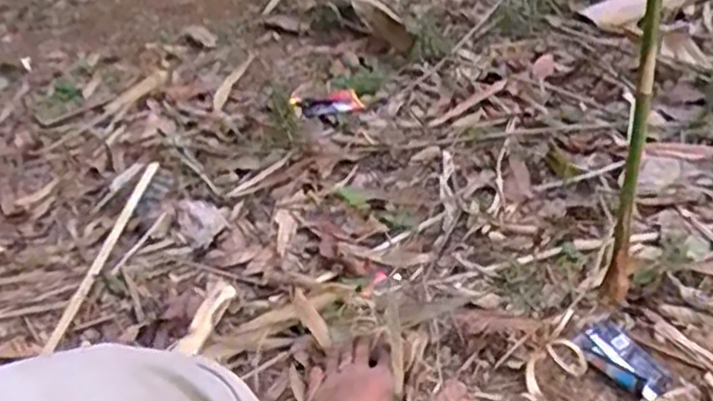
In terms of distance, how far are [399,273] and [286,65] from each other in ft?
2.051

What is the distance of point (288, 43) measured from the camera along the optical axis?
1398mm

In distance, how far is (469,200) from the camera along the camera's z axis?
1004 millimetres

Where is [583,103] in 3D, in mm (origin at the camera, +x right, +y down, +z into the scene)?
(378, -161, 1180)

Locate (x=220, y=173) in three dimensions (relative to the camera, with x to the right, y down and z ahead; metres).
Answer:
(-0.205, -0.041, 1.067)

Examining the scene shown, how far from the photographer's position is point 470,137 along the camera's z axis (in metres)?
1.119

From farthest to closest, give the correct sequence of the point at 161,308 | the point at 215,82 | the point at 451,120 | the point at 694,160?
1. the point at 215,82
2. the point at 451,120
3. the point at 694,160
4. the point at 161,308

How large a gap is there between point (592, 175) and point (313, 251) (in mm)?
432

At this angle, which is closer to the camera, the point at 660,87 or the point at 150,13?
the point at 660,87

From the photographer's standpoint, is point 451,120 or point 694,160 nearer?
point 694,160

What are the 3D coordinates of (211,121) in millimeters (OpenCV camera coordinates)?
(-247, -134, 1202)

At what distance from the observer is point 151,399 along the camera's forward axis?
32.9 cm

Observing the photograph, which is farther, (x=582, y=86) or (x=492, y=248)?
(x=582, y=86)

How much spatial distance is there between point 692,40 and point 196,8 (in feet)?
3.196

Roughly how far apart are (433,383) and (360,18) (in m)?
0.897

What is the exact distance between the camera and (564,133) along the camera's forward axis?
3.681ft

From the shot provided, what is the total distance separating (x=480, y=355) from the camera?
76.5 cm

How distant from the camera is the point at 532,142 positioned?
3.600ft

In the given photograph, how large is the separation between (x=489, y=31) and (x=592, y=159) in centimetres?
41.2

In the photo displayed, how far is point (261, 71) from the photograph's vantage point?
4.357 feet

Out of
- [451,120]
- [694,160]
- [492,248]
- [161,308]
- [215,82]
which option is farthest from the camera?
[215,82]

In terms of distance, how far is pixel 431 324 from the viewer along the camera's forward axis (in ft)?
2.600

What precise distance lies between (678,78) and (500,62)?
302 mm
